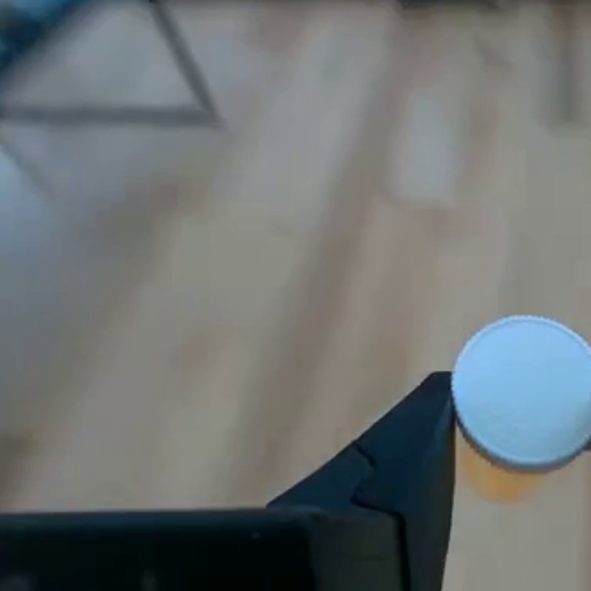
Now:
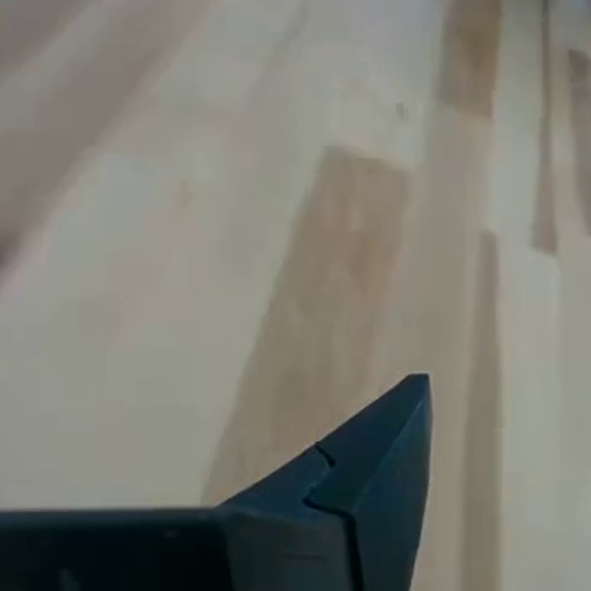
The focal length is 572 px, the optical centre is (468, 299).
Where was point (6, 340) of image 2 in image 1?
out of view
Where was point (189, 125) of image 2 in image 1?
hidden
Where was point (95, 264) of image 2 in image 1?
out of view
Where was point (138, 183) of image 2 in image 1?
hidden
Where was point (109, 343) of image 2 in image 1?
out of view
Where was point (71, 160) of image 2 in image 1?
hidden
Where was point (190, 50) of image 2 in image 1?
[426, 344]
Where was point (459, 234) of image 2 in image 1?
out of view
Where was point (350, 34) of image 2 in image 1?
[567, 249]
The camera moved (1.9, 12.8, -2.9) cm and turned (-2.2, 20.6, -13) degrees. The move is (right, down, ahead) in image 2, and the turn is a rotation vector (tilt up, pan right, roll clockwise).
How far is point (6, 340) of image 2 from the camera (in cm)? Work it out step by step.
In image 1: out of view, so can't triangulate
Depth by eye ≈ 18.9 cm
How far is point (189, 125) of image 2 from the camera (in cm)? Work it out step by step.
In image 1: hidden, so can't triangulate
Depth by eye ≈ 27.1 cm
